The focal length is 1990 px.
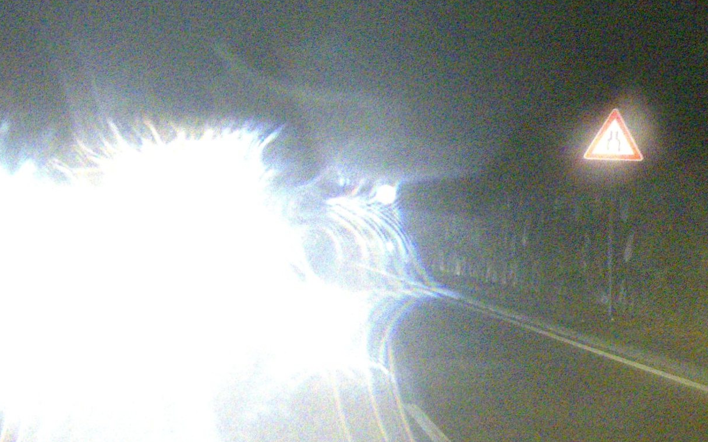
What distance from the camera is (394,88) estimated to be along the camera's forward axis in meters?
67.2

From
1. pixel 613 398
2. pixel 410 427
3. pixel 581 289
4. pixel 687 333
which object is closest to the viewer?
pixel 410 427

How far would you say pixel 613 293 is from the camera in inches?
1124

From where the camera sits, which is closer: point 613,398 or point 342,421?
point 342,421

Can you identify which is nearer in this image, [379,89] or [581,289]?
[581,289]

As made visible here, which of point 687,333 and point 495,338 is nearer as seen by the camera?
point 687,333

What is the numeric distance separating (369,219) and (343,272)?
198 centimetres

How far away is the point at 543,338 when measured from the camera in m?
28.6

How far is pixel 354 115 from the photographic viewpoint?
67304 mm

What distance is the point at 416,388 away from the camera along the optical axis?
734 inches

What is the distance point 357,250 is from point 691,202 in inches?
1547

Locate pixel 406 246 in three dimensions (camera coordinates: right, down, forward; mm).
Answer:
(1655, 807, 63225)

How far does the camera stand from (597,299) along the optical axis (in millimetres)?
28585

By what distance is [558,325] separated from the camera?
28.6 m

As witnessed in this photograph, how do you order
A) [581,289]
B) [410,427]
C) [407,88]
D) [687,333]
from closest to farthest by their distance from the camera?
[410,427]
[687,333]
[581,289]
[407,88]

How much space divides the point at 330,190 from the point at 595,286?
38.9 metres

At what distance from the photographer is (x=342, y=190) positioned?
67.2m

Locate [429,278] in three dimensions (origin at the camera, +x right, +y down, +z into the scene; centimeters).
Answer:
(256, 191, 6720)

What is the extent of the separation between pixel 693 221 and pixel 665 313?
205cm

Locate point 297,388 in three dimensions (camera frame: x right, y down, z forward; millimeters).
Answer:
(-533, 1560, 18682)

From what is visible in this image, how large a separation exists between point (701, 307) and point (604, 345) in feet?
4.29

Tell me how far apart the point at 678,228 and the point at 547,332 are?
2383mm

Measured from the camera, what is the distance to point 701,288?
2847 centimetres
